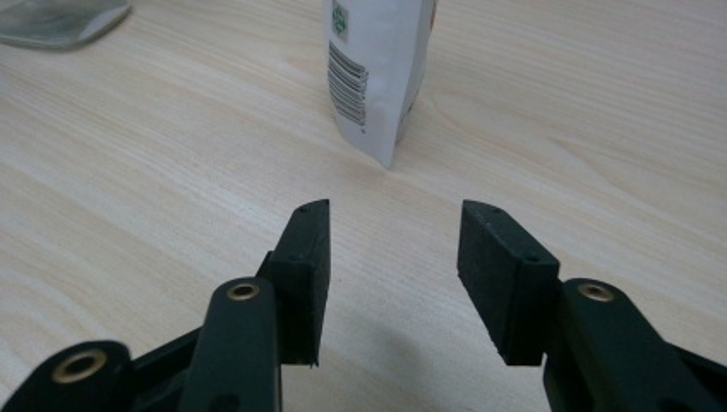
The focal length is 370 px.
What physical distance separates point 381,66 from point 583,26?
0.763 ft

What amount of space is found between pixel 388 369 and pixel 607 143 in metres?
0.172

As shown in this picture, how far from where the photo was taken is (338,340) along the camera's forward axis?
0.417 ft

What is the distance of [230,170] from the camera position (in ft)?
0.551

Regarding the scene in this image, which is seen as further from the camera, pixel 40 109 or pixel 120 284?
pixel 40 109

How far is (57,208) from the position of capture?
14.9 cm

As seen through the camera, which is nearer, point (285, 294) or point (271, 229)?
point (285, 294)

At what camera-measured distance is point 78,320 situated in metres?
0.124

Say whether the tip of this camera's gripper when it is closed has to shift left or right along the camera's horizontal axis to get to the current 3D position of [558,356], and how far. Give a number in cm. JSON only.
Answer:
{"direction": "right", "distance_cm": 2.7}

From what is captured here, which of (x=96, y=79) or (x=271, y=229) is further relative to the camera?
(x=96, y=79)

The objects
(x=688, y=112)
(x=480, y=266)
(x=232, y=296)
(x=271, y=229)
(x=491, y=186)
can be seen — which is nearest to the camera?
(x=232, y=296)

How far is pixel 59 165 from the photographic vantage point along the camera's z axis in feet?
0.531

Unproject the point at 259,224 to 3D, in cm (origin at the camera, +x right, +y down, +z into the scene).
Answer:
(-4.2, 0.8, 15.2)

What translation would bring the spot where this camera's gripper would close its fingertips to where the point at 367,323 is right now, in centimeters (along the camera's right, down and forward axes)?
(-0.7, 3.5, 1.9)

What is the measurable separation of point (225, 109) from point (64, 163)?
74 millimetres

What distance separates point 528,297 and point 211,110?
17.5 cm

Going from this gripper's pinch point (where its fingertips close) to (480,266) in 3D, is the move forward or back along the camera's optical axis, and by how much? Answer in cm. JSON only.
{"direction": "back", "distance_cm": 2.6}

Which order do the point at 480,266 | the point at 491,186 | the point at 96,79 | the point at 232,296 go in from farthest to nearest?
1. the point at 96,79
2. the point at 491,186
3. the point at 480,266
4. the point at 232,296

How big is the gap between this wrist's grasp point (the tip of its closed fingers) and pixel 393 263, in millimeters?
38

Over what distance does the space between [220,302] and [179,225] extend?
98mm

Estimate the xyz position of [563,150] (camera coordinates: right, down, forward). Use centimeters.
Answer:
(10.5, -2.9, 19.5)

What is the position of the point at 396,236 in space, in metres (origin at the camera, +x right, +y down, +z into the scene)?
(0.014, 0.013, 0.154)

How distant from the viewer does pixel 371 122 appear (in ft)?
0.531

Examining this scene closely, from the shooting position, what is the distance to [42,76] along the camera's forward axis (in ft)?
0.646

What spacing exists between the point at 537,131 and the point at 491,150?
0.034 meters

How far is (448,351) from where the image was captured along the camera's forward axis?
0.128m

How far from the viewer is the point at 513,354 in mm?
75
